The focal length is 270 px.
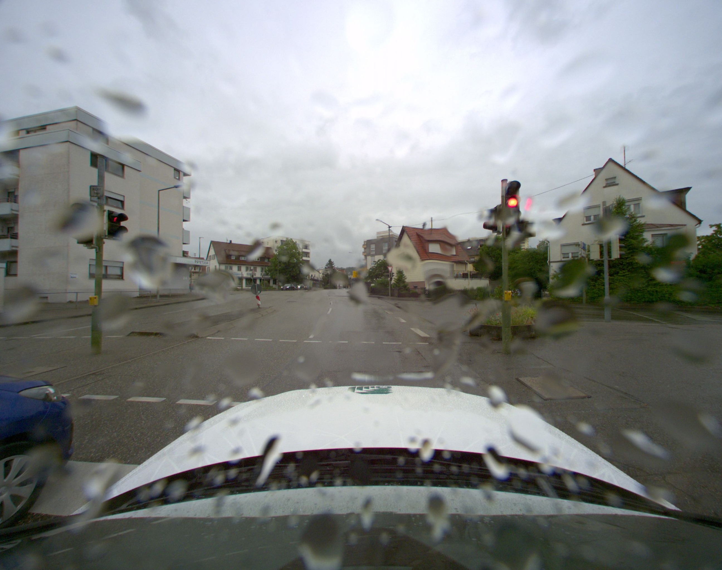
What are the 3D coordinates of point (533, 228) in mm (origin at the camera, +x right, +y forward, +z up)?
(3233, 5235, 1051)

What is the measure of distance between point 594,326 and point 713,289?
49.4 feet

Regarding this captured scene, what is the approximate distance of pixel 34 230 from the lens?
20.7 m

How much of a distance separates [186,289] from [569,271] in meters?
38.3

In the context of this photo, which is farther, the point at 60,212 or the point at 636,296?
the point at 60,212

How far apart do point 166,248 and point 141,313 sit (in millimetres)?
19037

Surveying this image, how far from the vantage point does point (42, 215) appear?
67.3 ft

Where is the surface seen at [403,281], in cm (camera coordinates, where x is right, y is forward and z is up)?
(444, 3210, 21)

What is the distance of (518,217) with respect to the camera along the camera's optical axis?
207 inches

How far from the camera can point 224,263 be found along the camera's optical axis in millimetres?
69613

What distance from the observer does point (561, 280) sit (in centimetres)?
2071

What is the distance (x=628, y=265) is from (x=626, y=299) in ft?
7.25

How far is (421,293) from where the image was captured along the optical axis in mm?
28918

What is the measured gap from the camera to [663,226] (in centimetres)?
1879

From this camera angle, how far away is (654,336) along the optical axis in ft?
21.1

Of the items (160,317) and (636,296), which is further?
(636,296)

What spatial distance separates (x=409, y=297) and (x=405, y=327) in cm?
2065

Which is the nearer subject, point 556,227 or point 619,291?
point 619,291

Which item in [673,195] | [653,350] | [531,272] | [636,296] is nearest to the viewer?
[653,350]

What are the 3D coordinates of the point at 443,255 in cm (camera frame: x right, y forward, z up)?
(982, 3438, 355)

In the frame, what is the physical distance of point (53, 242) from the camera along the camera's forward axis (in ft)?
66.6

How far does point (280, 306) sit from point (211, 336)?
395 inches

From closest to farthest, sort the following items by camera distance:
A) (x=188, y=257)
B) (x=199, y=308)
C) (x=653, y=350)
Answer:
1. (x=653, y=350)
2. (x=199, y=308)
3. (x=188, y=257)
